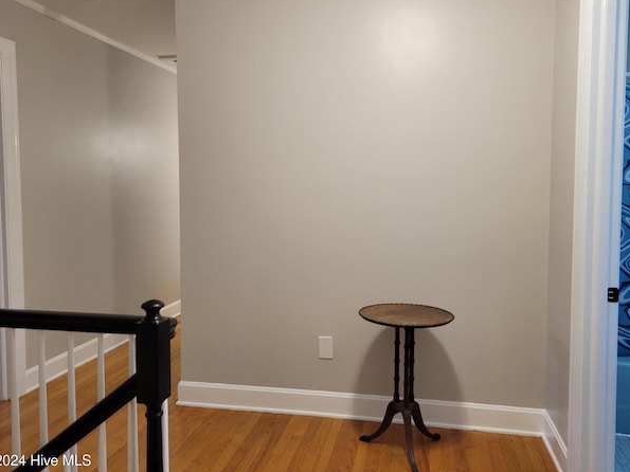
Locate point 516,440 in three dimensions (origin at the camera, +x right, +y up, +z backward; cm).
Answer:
(102, -104, -268)

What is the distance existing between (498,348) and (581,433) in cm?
74

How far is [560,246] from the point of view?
241 cm

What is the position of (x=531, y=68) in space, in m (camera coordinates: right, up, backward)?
(1.09, 0.85, -2.64)

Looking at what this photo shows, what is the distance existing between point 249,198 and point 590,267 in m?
1.77

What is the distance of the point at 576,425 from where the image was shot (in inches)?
82.3

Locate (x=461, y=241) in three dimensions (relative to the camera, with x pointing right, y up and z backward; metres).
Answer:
(0.77, -0.03, -2.77)

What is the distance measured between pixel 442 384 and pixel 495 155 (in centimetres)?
126

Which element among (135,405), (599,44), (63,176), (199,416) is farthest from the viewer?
(63,176)

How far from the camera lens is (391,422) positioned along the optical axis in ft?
9.04

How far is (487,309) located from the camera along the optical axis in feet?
9.11

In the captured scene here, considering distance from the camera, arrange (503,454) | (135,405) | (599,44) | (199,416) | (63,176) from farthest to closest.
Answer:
(63,176)
(199,416)
(503,454)
(599,44)
(135,405)

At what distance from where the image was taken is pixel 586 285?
2042 mm

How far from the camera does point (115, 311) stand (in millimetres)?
4311

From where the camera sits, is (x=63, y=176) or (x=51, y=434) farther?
(x=63, y=176)

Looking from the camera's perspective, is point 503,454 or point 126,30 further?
point 126,30

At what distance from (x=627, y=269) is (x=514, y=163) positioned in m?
1.06

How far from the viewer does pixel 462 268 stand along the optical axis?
9.14ft

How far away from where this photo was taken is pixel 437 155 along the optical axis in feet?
9.07

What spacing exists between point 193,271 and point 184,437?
913 millimetres

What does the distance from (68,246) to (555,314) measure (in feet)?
10.4

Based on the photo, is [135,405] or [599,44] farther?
[599,44]

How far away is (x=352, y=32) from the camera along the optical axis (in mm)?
2809
